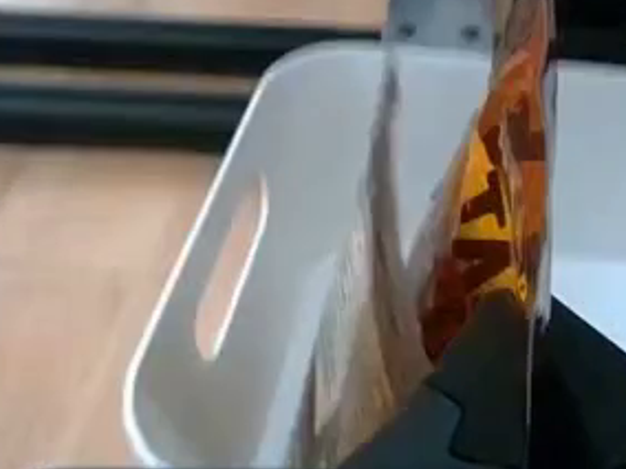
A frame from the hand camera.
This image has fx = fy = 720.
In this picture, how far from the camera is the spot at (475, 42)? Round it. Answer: around 31 centimetres
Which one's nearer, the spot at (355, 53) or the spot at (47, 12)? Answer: the spot at (355, 53)
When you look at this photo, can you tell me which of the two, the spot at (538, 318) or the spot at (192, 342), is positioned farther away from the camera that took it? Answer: the spot at (192, 342)
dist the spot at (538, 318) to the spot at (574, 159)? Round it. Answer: around 14 centimetres
